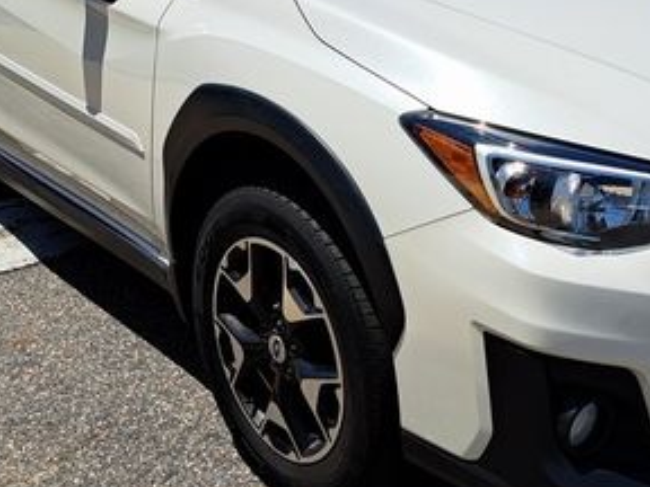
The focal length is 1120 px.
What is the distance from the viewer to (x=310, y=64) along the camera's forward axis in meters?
2.33

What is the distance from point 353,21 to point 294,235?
47cm

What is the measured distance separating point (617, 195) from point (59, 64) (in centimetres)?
182

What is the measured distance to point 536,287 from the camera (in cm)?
194

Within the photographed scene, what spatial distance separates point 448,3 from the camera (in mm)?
2483

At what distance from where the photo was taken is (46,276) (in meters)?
4.07

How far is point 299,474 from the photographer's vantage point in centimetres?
261

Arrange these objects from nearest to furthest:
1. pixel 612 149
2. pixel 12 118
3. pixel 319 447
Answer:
pixel 612 149, pixel 319 447, pixel 12 118

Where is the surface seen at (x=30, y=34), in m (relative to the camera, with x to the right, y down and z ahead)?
(-0.87, -0.62, 3.37)

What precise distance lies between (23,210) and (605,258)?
3.27 metres

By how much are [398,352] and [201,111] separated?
0.77 meters

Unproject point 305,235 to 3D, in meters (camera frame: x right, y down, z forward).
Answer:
(-0.04, -0.02, 2.33)

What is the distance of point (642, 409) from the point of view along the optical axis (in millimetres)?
2000

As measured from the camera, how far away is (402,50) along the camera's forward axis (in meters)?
2.23

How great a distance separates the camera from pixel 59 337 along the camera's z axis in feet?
11.8

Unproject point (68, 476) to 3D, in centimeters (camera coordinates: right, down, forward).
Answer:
(-63, 57, 288)

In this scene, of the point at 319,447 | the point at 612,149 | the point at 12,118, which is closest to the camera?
the point at 612,149

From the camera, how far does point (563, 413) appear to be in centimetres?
202

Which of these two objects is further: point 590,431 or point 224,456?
point 224,456

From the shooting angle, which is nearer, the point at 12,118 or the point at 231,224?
the point at 231,224

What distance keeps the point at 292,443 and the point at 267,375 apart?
16 centimetres

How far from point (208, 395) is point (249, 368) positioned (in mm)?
559

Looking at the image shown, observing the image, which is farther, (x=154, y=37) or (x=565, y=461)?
(x=154, y=37)
